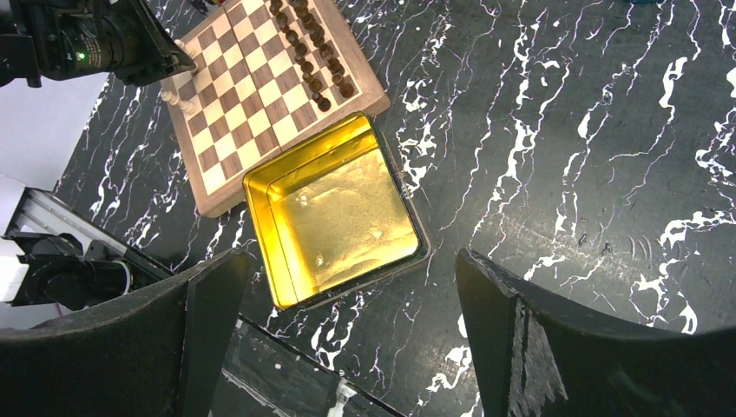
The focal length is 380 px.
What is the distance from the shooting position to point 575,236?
357mm

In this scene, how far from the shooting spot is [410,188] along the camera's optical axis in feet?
1.40

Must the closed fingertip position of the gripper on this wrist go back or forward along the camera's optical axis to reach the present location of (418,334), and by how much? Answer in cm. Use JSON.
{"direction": "forward", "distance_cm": 24.2}

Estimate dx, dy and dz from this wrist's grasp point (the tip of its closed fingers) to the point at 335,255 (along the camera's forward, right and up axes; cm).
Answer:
(28.9, -3.1, -3.3)

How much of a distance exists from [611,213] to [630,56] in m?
0.16

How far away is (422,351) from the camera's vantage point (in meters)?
0.39

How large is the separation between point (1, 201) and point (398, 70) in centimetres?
72.7

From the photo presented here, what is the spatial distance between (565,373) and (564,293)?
1.055 ft

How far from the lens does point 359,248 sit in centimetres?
43.0

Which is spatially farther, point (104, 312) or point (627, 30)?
point (627, 30)

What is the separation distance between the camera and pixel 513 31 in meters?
0.42

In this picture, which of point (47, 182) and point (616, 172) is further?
point (47, 182)

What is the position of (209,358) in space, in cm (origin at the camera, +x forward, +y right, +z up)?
(11.4, -4.9, -4.5)

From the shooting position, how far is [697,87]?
0.34m

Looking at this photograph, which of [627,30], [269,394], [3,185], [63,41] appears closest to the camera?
[63,41]

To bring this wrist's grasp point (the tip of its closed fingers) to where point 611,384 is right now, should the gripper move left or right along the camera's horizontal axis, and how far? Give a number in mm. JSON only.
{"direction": "right", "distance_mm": 45}

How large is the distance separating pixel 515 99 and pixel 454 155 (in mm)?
87

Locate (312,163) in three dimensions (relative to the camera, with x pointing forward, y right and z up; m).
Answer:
(0.469, -0.070, 0.060)

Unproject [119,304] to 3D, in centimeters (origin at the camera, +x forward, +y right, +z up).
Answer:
(8.8, -5.9, -2.2)

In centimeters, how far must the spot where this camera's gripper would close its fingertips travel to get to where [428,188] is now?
28.2

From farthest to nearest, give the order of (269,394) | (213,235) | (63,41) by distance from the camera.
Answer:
(213,235) → (269,394) → (63,41)

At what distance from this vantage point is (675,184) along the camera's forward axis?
336 millimetres

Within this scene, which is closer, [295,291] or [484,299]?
[484,299]

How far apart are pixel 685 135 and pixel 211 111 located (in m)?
0.55

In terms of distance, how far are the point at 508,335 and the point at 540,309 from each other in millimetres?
16

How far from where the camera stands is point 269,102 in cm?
48.9

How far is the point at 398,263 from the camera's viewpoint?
36.5 centimetres
